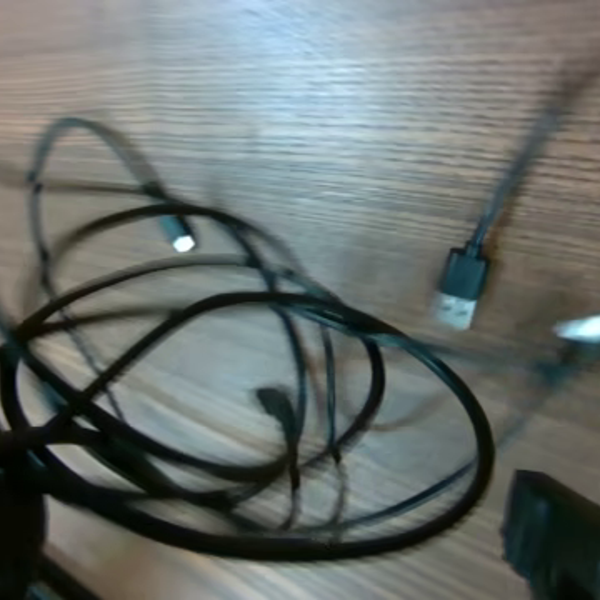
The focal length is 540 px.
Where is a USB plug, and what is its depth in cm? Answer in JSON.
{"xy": [462, 282], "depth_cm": 19.4}
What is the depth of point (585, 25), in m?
0.16
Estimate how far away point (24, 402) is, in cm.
42.6
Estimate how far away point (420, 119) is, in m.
0.19
